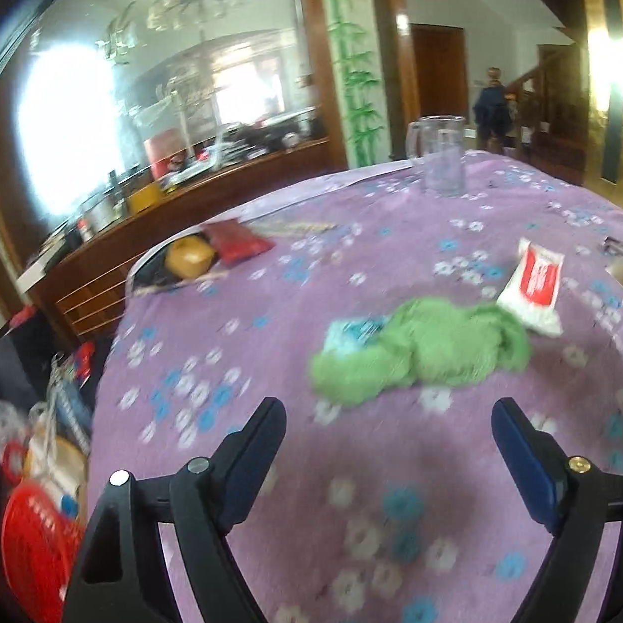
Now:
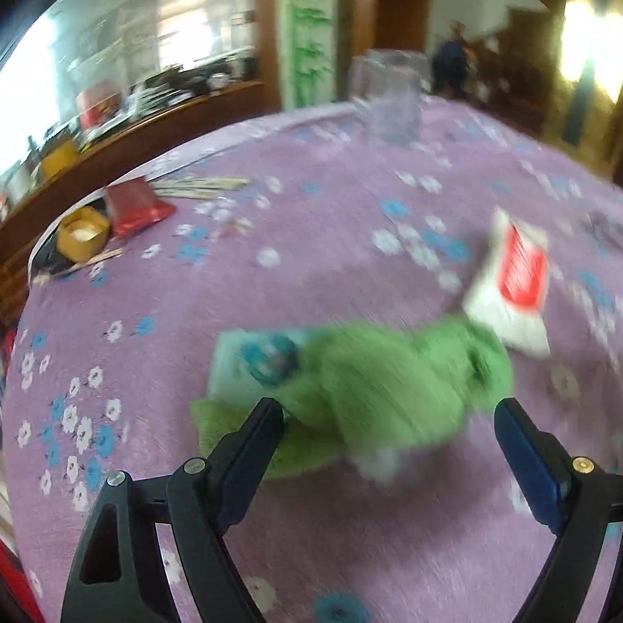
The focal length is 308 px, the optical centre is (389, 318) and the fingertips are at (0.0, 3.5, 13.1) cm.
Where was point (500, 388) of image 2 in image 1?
[519, 356]
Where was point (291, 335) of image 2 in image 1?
[379, 319]
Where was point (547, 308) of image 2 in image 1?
[561, 305]
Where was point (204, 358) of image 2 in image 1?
[312, 339]
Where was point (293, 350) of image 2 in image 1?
[380, 324]
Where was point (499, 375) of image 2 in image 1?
[519, 347]
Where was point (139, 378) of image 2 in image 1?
[257, 354]
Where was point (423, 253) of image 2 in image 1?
[470, 275]
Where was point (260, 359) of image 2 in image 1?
[358, 331]
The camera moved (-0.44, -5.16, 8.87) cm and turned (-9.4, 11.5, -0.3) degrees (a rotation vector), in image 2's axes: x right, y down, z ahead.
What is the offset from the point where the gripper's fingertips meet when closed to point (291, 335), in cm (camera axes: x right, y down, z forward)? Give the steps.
In image 1: (379, 319)
Lens distortion: small
With the camera's turn undone = (379, 319) rotated by (9.4, -11.5, 0.3) degrees = (315, 267)
Shift in y = 267 - 335 = -68 px
Pixels from centre = 267 - 318 = -51 px
Depth = (focal length * move down - pixels from centre * move ahead) / shift = (308 * (-5.16) - (-51) * 8.87) / (-68) = (-1589.28 - (-452.37)) / (-68) = -1136.91 / (-68) = 16.7 cm
Right of the camera ~ -5.5 cm
Down from the camera ~ 1.0 cm
From the fingertips = (right, down, depth) - fingertips = (-5.5, 1.0, 16.7) - (0.0, 3.5, 13.1) = (-5.5, -2.5, 3.6) cm
Between the fingers? no
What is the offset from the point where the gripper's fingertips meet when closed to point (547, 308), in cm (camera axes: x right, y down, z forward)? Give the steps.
In image 1: (561, 305)
Lens distortion: too large to triangulate
Depth by eye ~ 22.0 cm
Right of the camera ~ 12.5 cm
Down from the camera ~ -0.8 cm
From the fingertips = (right, down, depth) - fingertips = (12.5, -0.8, 22.0) - (0.0, 3.5, 13.1) = (12.5, -4.3, 8.9) cm
Between the fingers? no
